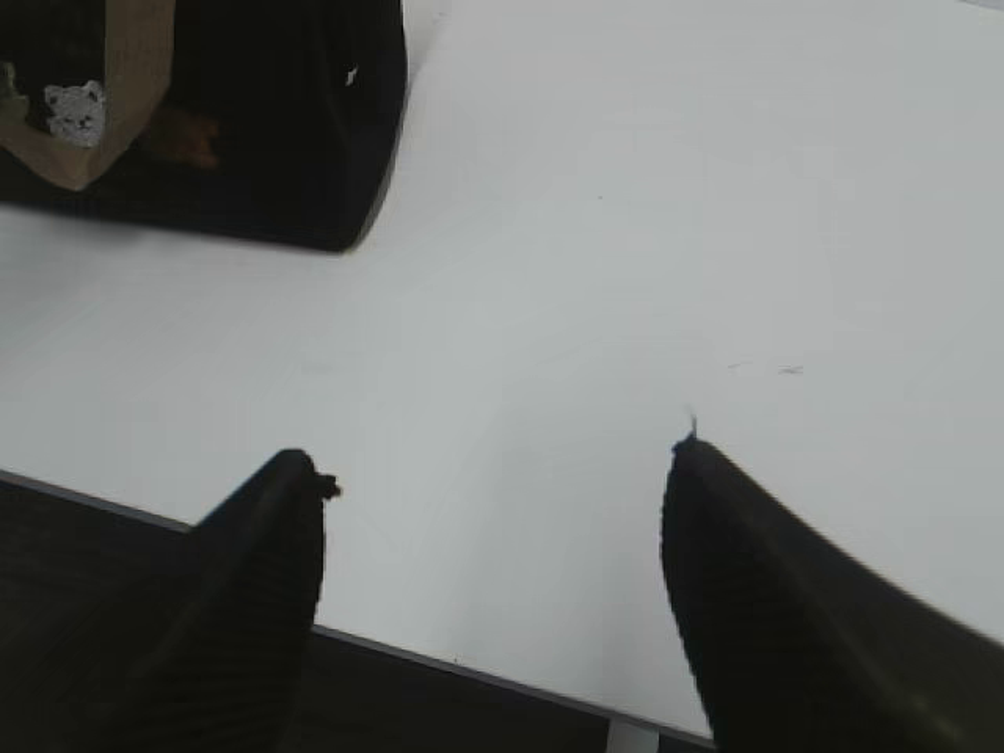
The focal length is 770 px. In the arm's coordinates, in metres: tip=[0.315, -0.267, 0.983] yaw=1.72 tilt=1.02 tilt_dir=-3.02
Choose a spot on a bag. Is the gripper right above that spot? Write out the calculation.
Bag: at (85, 63)
Spot straight below the gripper: (460, 721)
Offset right in the picture ~ -0.171 m
Offset up in the picture ~ 0.248 m
Picture right, in the arm's axes = (cos(yaw), sin(yaw)) = (cos(1.72), sin(1.72)) = (-0.149, 0.989)
Picture up, in the arm's axes = (-sin(yaw), cos(yaw)) = (-0.989, -0.149)
Move = offset right * picture right + offset up * picture up = -0.171 * (-0.149, 0.989) + 0.248 * (-0.989, -0.149) = (-0.220, -0.206) m
Goal = tip + move = (0.315, -0.267) + (-0.220, -0.206) = (0.095, -0.473) m
Length of the move = sqrt((-0.220)**2 + (-0.206)**2) = 0.301 m
Lined up (within 0.02 m)? 0.301 >= 0.02, so no
